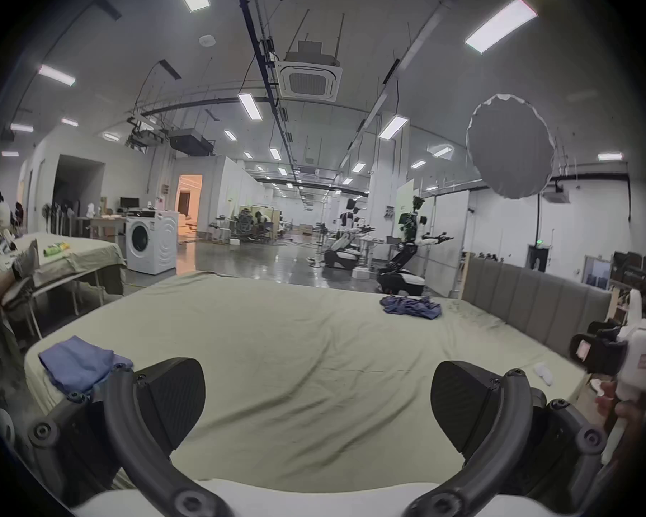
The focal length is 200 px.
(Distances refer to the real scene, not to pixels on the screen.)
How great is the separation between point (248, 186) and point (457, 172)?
8.722 metres

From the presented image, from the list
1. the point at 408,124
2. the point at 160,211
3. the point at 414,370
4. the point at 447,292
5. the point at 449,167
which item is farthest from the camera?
the point at 449,167

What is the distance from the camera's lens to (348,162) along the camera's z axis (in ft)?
25.335

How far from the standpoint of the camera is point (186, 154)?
5605 millimetres

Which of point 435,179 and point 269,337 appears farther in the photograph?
point 435,179

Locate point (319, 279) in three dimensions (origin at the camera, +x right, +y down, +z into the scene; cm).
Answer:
(-6.5, 34.1, 333.2)

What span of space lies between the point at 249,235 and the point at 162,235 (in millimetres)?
4644

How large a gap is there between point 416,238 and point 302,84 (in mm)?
3107

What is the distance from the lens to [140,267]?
196.1 centimetres

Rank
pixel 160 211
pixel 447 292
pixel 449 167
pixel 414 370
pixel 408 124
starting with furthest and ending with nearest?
pixel 449 167 > pixel 408 124 > pixel 447 292 > pixel 160 211 > pixel 414 370

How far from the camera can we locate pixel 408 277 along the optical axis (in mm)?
2746

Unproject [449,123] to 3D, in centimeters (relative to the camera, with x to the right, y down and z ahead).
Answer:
(407.8, -437.4, 482.1)

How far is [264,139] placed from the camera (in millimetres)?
6833

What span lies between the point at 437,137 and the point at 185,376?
883.5 cm

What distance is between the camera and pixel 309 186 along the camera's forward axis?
7.600 metres

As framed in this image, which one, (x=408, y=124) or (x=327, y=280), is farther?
(x=408, y=124)

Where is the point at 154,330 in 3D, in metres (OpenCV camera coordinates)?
(-0.509, 0.214, 0.449)

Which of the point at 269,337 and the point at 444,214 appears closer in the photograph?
the point at 269,337

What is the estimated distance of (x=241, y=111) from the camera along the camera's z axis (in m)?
5.505

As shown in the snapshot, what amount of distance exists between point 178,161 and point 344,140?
641.0 cm

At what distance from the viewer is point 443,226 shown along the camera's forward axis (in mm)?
3084

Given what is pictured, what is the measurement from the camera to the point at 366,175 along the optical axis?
756.7cm

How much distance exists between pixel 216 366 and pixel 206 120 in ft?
27.742
